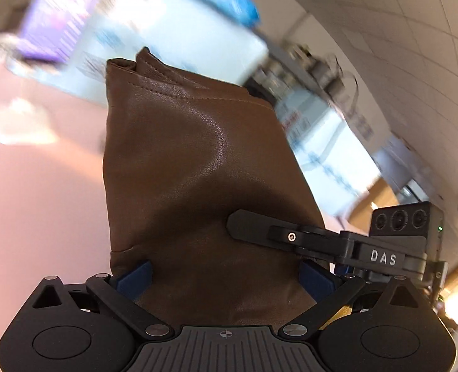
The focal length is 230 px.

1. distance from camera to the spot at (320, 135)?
0.56 m
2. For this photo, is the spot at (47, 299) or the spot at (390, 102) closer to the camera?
the spot at (47, 299)
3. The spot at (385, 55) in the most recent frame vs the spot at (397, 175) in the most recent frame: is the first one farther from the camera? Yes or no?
no
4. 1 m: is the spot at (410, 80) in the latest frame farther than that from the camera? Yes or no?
yes
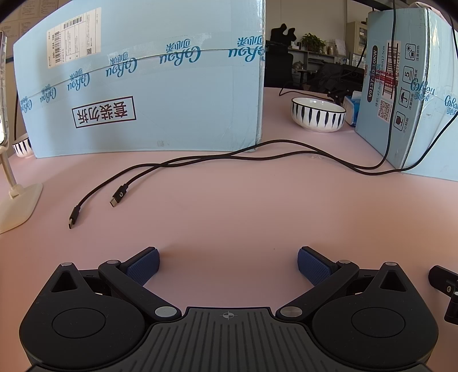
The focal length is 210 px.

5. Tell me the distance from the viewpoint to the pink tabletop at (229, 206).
0.19 m
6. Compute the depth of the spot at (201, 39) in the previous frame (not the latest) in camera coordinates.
0.36 m
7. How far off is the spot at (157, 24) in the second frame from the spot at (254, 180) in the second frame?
0.22 m
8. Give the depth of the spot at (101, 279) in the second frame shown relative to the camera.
0.08 m
